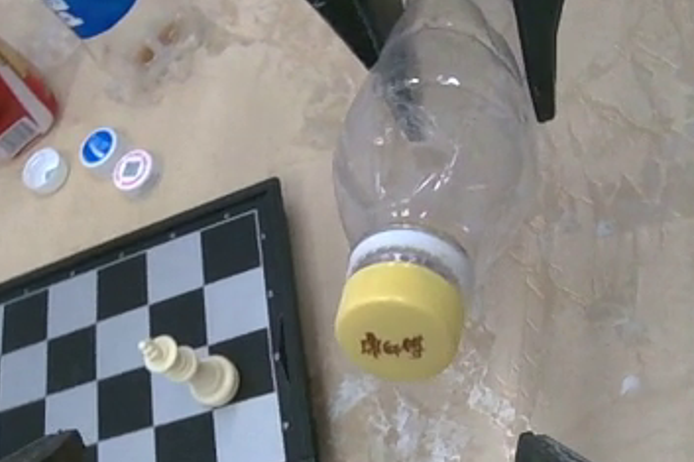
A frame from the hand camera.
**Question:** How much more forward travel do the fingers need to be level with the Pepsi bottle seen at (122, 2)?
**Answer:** 35.7 centimetres or so.

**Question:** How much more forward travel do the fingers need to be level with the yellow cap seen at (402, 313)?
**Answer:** 3.6 centimetres or so.

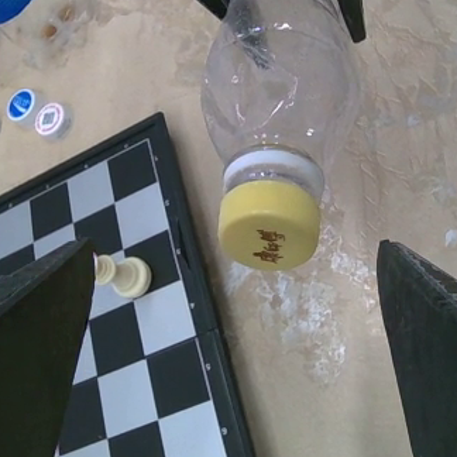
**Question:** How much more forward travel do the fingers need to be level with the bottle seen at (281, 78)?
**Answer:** 5.7 centimetres or so.

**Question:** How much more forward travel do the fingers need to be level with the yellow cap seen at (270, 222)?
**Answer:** 1.0 centimetres or so.

